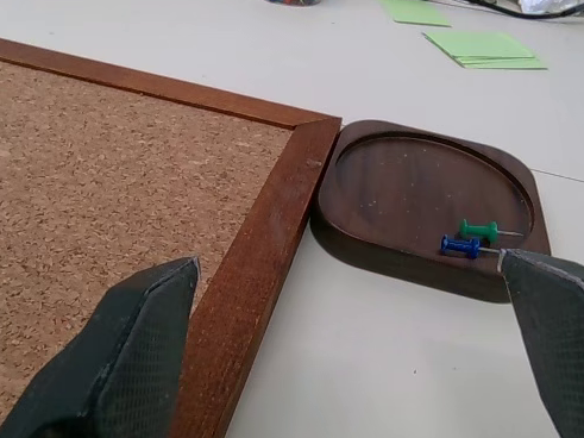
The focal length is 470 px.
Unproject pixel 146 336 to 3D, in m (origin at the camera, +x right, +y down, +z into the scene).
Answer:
(-0.022, 0.018, 0.072)

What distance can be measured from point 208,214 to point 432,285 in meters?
0.081

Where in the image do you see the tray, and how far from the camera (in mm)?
(407, 191), 191 mm

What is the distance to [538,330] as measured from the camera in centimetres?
8.6

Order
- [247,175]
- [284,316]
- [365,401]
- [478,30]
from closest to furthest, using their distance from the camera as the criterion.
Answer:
1. [365,401]
2. [284,316]
3. [247,175]
4. [478,30]

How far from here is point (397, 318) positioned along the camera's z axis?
0.488 feet

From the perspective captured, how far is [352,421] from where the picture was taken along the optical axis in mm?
119

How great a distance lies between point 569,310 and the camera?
7.6cm

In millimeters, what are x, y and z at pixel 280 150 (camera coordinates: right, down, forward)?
(-5, -28, 196)

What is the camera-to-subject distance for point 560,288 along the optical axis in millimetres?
78

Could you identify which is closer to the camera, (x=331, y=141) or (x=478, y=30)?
(x=331, y=141)

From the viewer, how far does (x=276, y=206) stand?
0.164m

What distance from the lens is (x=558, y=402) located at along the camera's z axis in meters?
0.078

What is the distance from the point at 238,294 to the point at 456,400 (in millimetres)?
67

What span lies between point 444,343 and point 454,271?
27mm

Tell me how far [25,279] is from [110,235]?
27mm

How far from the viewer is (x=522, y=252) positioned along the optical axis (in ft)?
0.328

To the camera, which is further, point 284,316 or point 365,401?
point 284,316
